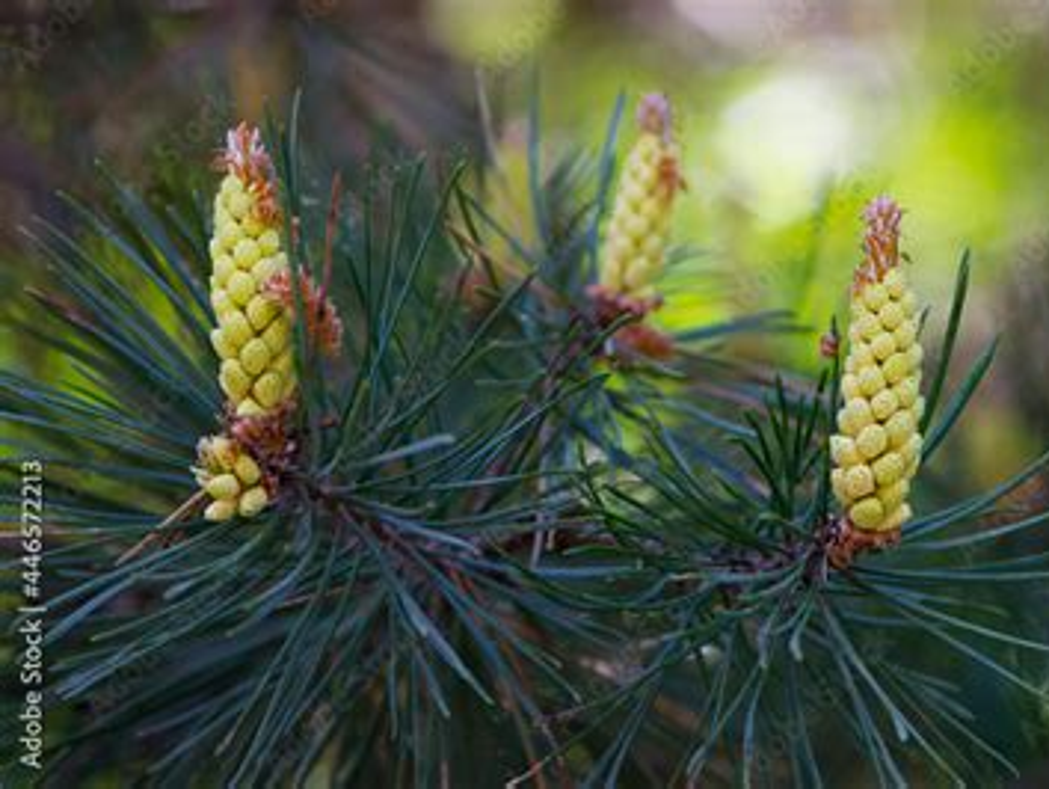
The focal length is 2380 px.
### Planning a pinch grasp on the pollen cone cluster at x=247, y=324: how wide is it? Give it in cm. A rough figure will do. Number only.
1

### For real, which is bigger: the pollen cone cluster at x=247, y=324 or the brown cone tip at x=878, y=241?
pollen cone cluster

### length the young pine cone at x=878, y=387 please
Give it in cm. A rough figure will do. Number only.
4

### From this photo, how wide is the young pine cone at x=878, y=387? Give it in cm. A rough figure will do. Number only.
1

